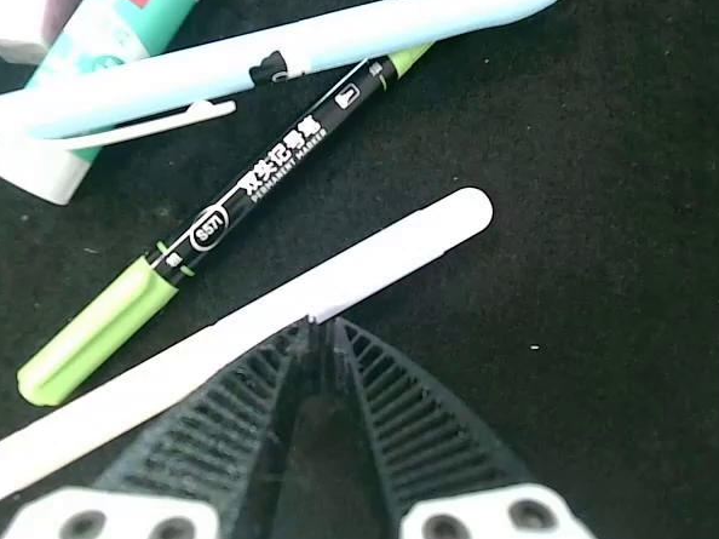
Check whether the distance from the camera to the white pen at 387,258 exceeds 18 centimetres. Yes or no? no
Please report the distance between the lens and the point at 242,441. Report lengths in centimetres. The point at 242,441 sits about 9.1 centimetres away.
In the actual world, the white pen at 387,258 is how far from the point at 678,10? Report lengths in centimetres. Somewhere around 10.8 centimetres.
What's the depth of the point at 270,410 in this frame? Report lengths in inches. Around 3.9 inches.
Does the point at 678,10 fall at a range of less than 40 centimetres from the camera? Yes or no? yes
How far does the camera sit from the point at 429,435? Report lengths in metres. Roughly 0.094 metres.
